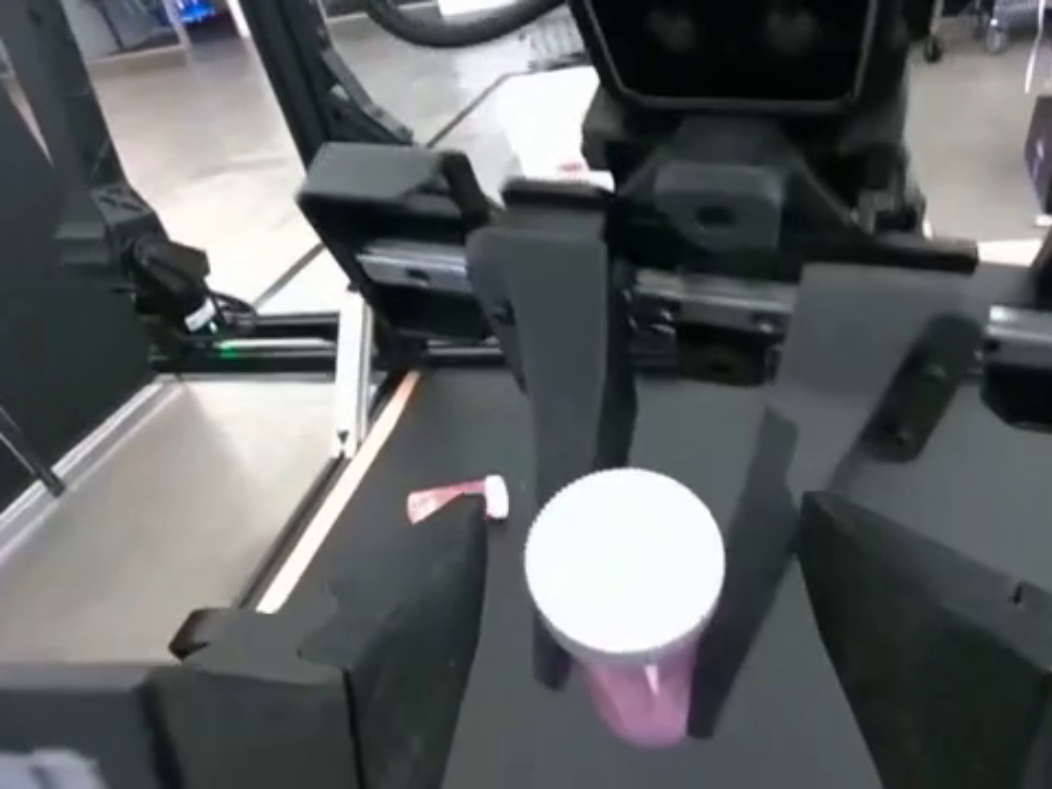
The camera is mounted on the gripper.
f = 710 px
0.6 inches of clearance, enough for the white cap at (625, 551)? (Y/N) N
